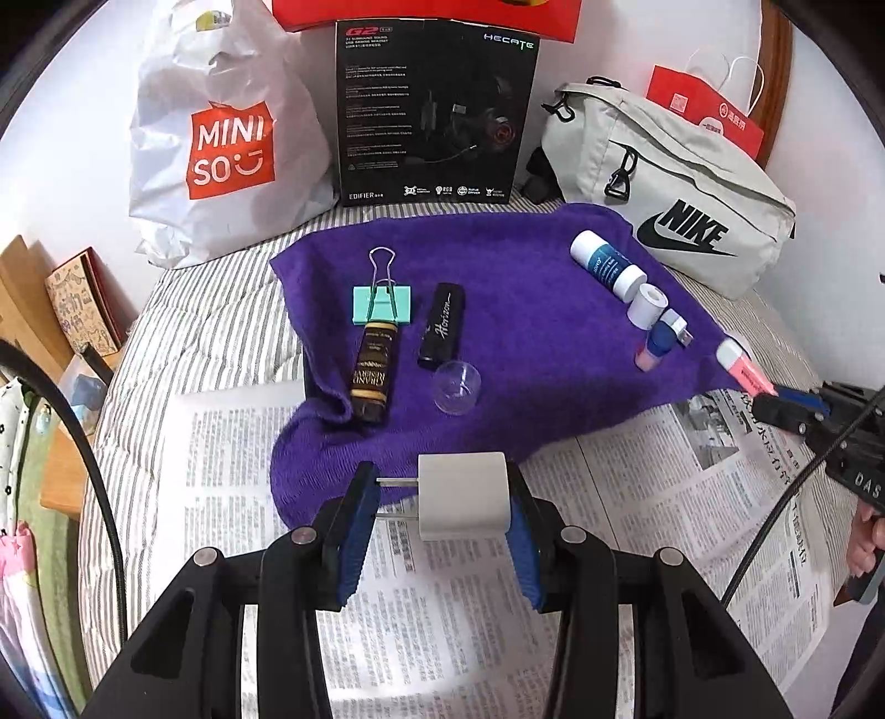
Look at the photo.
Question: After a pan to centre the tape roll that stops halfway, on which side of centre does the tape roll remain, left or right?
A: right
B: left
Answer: A

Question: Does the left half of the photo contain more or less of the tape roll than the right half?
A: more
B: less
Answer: B

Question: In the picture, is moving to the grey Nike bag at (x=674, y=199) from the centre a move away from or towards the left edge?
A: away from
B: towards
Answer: A

